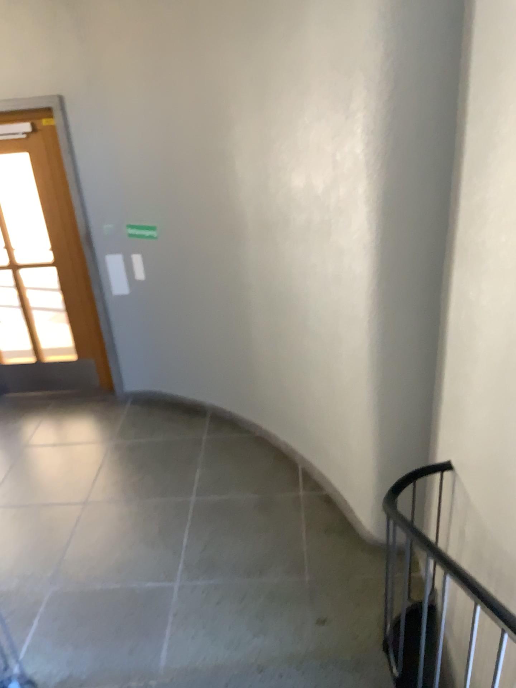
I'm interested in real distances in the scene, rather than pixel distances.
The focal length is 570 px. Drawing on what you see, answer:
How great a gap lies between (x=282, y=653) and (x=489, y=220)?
2.19 m

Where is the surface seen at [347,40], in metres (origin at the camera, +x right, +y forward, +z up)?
(0.38, 2.45, 1.26)

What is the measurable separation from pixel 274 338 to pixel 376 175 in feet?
5.31

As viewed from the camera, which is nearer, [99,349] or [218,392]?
[218,392]

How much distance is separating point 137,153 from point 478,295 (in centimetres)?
279

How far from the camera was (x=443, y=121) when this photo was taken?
2.29m

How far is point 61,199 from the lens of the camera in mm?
4492

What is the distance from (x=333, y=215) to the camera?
2.93 meters

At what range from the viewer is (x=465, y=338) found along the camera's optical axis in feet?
7.54

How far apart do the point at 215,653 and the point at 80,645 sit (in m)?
0.70

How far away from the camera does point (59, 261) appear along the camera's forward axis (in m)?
4.70

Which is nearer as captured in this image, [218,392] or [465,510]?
[465,510]

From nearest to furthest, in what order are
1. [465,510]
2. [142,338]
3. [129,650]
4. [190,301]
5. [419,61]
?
[419,61] < [465,510] < [129,650] < [190,301] < [142,338]

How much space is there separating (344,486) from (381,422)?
777 mm

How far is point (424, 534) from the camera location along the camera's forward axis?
117 inches

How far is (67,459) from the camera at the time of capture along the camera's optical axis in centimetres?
427

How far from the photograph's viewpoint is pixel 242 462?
162 inches

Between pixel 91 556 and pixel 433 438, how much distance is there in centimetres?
210

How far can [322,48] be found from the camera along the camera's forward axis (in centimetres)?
263

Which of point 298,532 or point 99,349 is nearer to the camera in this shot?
point 298,532

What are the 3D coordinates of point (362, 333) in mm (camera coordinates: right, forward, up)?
(543, 2947, 17)

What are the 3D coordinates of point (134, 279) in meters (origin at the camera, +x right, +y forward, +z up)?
(-0.98, 4.59, 0.46)

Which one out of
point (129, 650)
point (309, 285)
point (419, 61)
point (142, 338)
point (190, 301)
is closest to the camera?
point (419, 61)
